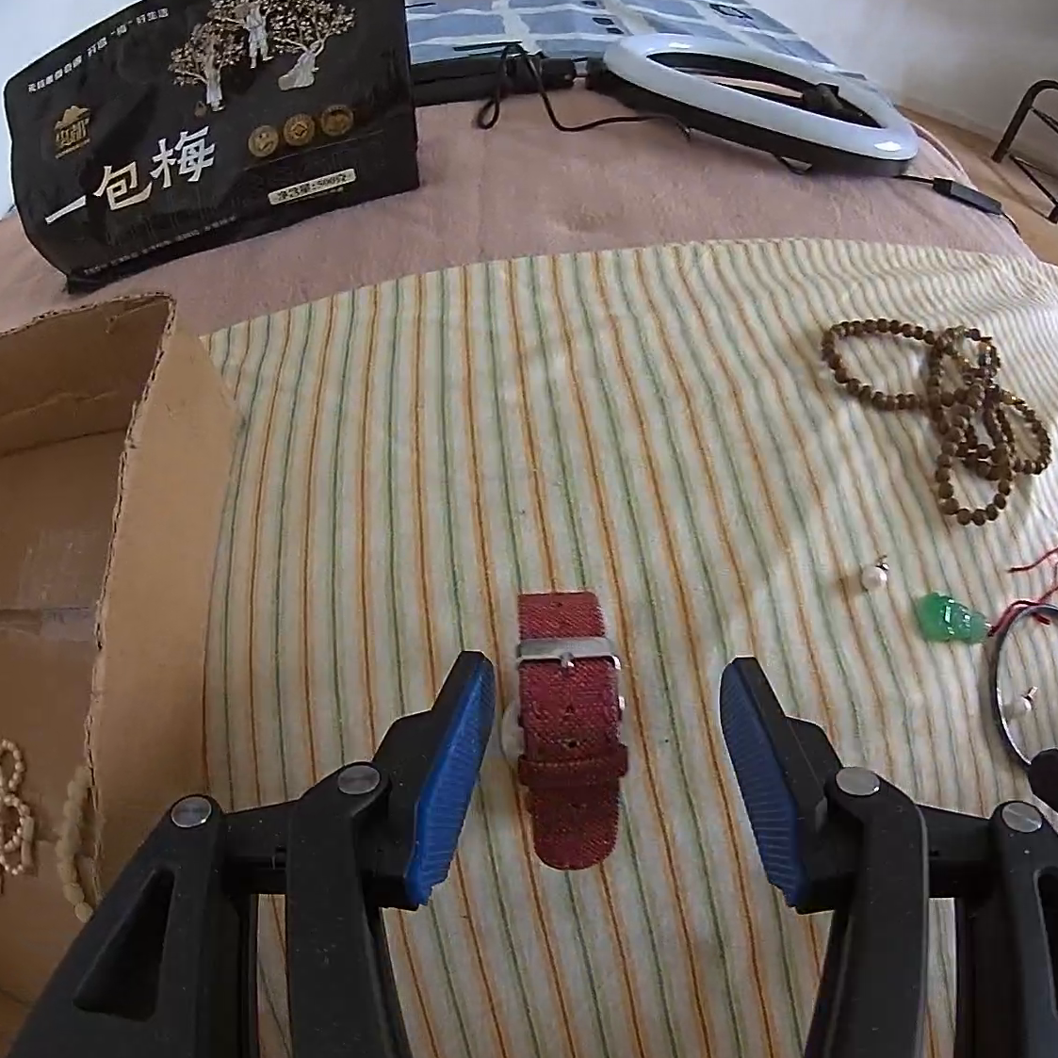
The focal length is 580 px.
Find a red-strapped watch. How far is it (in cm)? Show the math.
Position in the image: (572, 767)
Opposite edges: (522, 731), (619, 730)
Size in the image = sqrt((619 - 522)^2 + (731 - 730)^2) = 97 px
Real size ≈ 1.8 cm
Depth = focal length * real size / size in the image = 580 * 1.8 / 97 = 10.8 cm
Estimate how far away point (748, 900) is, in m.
0.135
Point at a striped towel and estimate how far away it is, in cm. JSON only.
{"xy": [635, 427], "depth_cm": 19.8}
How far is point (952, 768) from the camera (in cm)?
15.6
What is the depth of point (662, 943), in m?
0.128
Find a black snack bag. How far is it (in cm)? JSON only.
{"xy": [248, 99], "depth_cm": 18.5}
